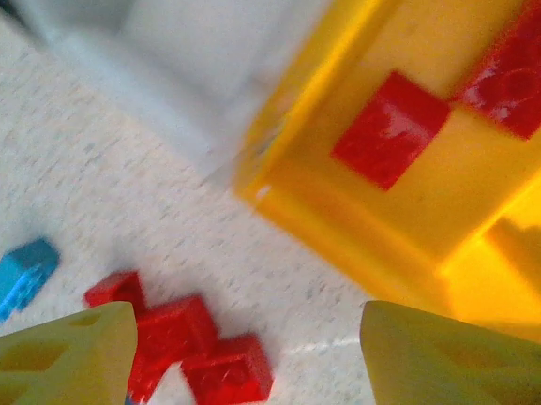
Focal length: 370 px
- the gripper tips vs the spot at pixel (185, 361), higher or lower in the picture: higher
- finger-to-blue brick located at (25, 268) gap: 20 cm
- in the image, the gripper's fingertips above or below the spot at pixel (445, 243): below
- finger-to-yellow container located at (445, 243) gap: 13 cm
